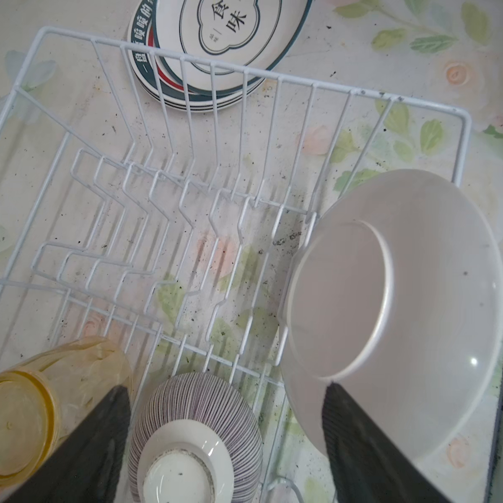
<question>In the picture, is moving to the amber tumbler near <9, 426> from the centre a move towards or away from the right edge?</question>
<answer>Away from.</answer>
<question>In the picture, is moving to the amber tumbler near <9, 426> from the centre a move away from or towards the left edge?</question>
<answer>Towards.</answer>
